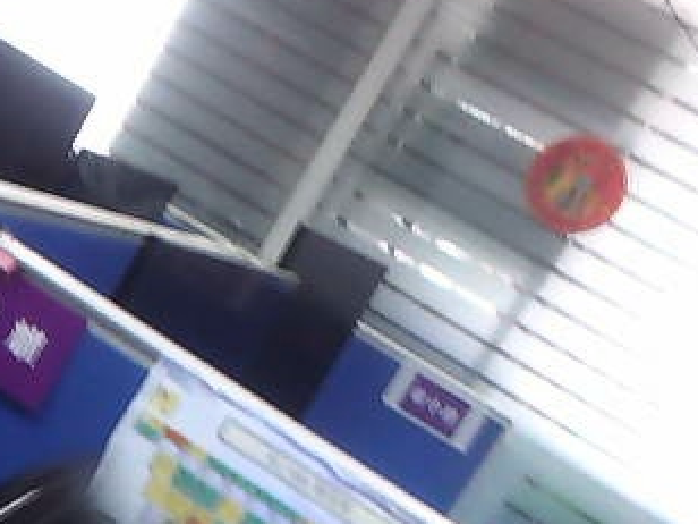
- closer one? the spot at pixel column 152, row 141 / the spot at pixel column 327, row 320
- the spot at pixel column 327, row 320
- closer one? the spot at pixel column 134, row 309 / the spot at pixel column 567, row 234
- the spot at pixel column 134, row 309
- Compute the depth of the spot at pixel column 613, row 500 in camera coordinates.
- approx. 1.86 metres
- If you measured straight from the spot at pixel column 567, row 234 to the spot at pixel column 613, row 500 with a ruler, what would you get?
- approx. 0.48 metres
- How far from the camera would you say the spot at pixel column 386, row 350 is?
- approx. 1.97 metres
